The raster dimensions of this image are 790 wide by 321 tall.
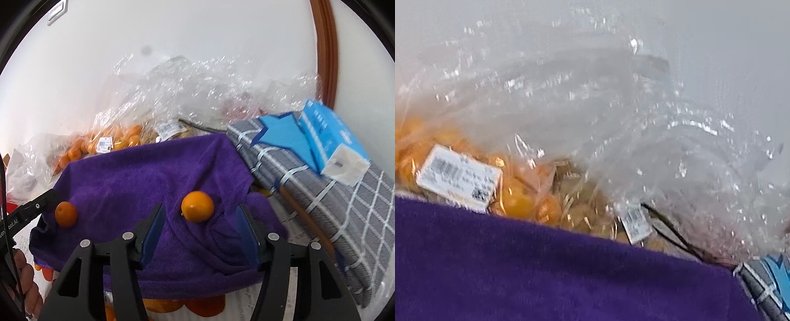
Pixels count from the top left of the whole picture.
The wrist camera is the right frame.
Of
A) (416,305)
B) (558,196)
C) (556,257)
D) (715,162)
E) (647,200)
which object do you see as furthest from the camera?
(715,162)

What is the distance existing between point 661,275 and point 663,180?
138mm

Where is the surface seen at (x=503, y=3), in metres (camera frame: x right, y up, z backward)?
(-0.072, 0.150, -0.327)

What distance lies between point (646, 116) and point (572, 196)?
0.438 feet

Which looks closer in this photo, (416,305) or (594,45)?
(416,305)

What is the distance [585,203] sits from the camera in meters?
0.323

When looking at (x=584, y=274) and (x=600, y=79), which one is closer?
(x=584, y=274)

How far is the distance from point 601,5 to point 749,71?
0.753ft

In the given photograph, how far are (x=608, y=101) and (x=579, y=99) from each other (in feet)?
0.102

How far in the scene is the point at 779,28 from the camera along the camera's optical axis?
46.3cm

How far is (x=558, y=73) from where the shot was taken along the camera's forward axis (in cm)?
35.8

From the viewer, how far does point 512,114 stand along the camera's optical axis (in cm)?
33.1

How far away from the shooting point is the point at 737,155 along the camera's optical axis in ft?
1.320

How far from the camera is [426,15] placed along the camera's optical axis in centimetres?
30.1

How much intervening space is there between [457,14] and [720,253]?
346mm

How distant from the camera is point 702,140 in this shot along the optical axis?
42.9 centimetres

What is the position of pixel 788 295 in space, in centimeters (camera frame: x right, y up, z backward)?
(22.5, -12.9, -35.9)

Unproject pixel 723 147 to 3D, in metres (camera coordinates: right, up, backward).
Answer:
(0.149, 0.021, -0.411)

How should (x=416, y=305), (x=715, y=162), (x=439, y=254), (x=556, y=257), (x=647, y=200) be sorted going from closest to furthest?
(x=416, y=305) < (x=439, y=254) < (x=556, y=257) < (x=647, y=200) < (x=715, y=162)

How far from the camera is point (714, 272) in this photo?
319 mm

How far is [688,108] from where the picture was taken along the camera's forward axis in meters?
0.439

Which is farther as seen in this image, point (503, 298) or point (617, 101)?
point (617, 101)

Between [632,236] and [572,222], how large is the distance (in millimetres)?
54
